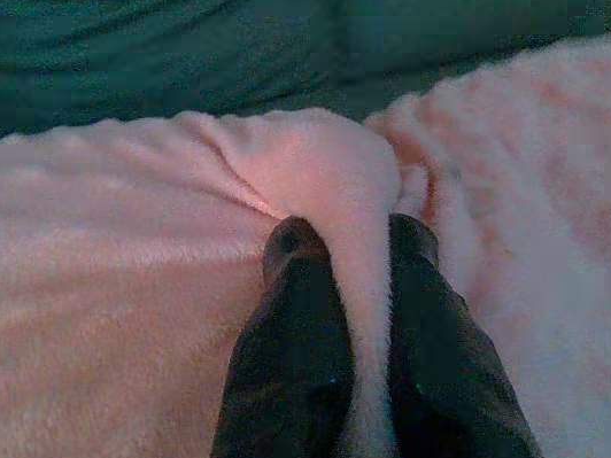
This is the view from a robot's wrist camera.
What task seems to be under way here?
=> Picking up or moving a soft cloth
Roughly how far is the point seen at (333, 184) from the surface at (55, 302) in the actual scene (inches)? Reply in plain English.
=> distance from the point seen at (333, 184) to the surface at (55, 302) is roughly 2.6 inches
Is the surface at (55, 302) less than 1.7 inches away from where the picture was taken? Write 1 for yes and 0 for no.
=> 0
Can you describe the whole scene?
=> A fuzzy pale pink cloth, which looks like a blanket, fills most of the view, and a fold of it is bunched up between two dark gripper fingers. Behind it, along the top, is a dark green surface that looks like fabric. The picture is dim and a bit grainy.
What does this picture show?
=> Two dark gripper fingers are holding a bunched-up fold of soft, fuzzy pink fabric, with dark green fabric behind it.
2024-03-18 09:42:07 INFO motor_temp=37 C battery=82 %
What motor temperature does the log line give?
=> 37 C
